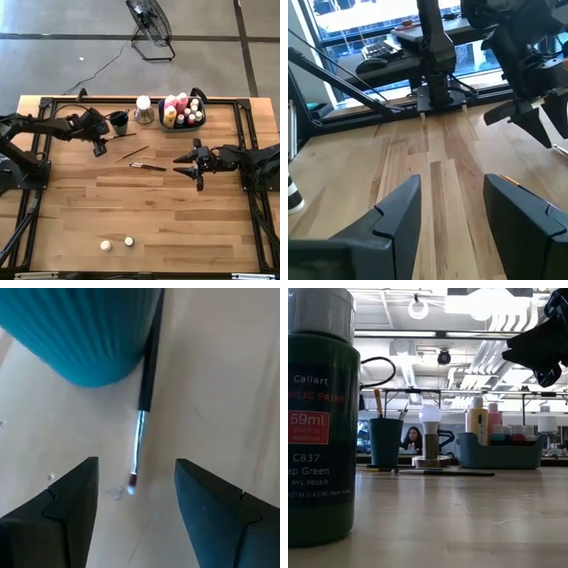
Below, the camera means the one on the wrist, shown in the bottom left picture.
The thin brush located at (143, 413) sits 13 centimeters from the camera.
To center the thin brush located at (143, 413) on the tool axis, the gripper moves 0 centimeters to the right and 2 centimeters up.
